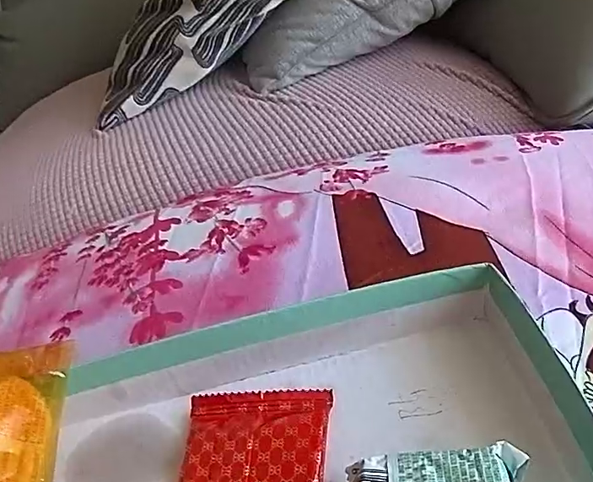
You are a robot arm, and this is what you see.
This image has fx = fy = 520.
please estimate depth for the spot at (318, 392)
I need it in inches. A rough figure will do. The spot at (318, 392) sits about 8 inches away.
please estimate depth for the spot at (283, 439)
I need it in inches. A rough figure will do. The spot at (283, 439) sits about 7 inches away.
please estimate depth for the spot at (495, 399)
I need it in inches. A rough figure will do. The spot at (495, 399) sits about 7 inches away.
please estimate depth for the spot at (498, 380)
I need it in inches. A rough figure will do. The spot at (498, 380) sits about 8 inches away.
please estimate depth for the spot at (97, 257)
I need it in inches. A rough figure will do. The spot at (97, 257) sits about 13 inches away.
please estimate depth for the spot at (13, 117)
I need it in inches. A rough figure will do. The spot at (13, 117) sits about 35 inches away.
